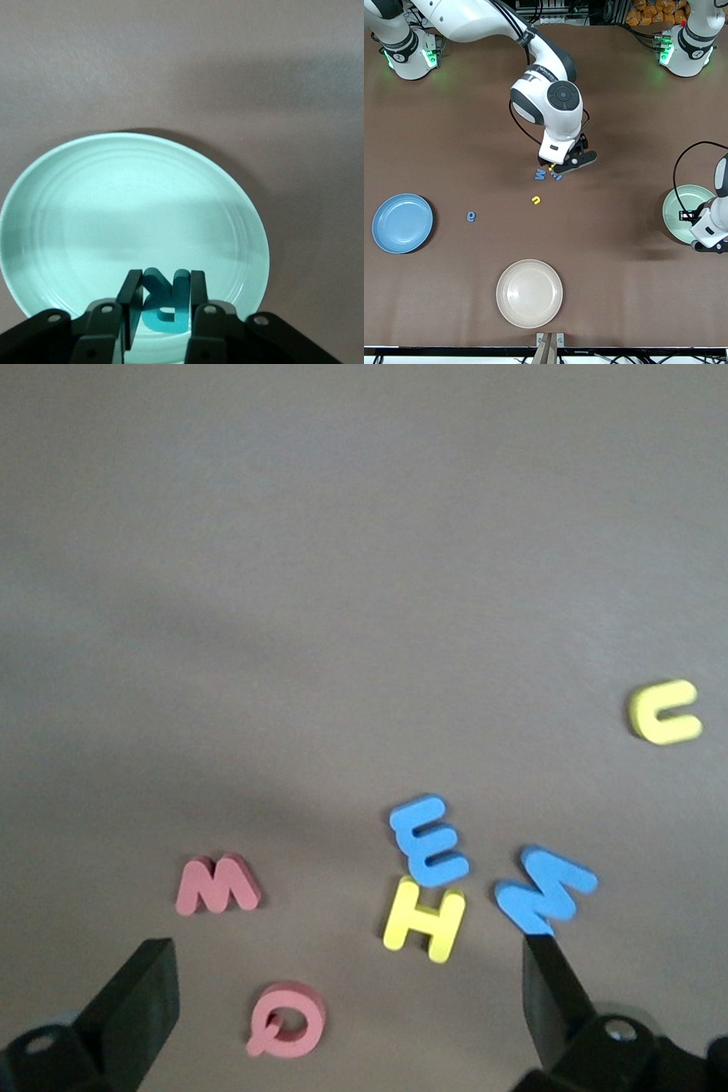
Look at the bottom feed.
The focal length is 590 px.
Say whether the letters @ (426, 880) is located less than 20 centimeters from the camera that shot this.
no
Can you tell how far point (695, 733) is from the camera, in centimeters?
about 23.3 centimeters
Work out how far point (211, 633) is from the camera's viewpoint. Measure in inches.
about 9.8 inches
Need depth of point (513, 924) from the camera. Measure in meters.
about 0.255 meters
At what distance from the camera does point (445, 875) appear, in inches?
about 9.7 inches
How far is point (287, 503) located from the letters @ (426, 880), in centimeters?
about 16.7 centimeters
